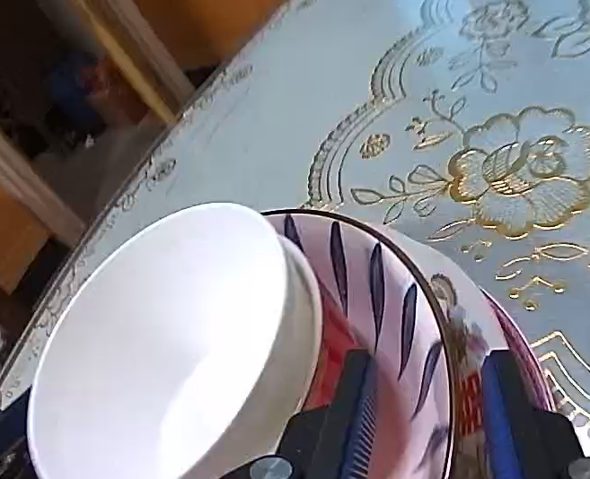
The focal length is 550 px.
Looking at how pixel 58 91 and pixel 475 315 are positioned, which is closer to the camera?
pixel 475 315

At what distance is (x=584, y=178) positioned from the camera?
21.7 centimetres

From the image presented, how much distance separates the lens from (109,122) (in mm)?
3002

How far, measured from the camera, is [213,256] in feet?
0.536

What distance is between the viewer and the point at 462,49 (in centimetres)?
33.0

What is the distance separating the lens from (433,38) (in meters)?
0.357

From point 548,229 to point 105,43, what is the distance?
6.240 feet

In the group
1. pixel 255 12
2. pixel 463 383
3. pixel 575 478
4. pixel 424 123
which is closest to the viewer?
pixel 575 478

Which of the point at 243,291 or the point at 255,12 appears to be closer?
the point at 243,291

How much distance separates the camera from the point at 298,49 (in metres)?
0.456

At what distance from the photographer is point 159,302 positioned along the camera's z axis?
0.571 feet

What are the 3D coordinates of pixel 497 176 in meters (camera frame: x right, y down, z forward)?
(0.095, -0.030, 0.246)

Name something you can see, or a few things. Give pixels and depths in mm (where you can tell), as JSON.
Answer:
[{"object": "striped plate", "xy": [405, 311], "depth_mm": 145}, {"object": "white bowl", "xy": [171, 356], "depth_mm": 171}, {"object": "pink-rimmed plate", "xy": [507, 330]}]

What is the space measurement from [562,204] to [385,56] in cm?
20.3

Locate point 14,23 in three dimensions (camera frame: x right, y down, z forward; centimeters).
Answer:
(-170.6, -118.8, 275.2)

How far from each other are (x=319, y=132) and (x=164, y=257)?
0.203 m

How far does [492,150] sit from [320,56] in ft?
0.691

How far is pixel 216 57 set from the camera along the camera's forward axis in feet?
7.901
